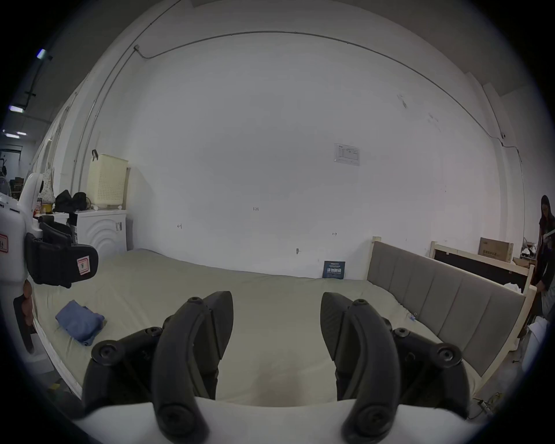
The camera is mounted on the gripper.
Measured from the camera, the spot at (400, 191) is 1160 mm away.
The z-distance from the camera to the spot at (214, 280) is 916 mm.
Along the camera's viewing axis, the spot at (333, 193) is 1180 mm out.
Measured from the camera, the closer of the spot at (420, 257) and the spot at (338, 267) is the spot at (420, 257).
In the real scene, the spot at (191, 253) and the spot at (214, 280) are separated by 450 mm, point to point.
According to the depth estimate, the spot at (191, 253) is 1216 mm from the camera.
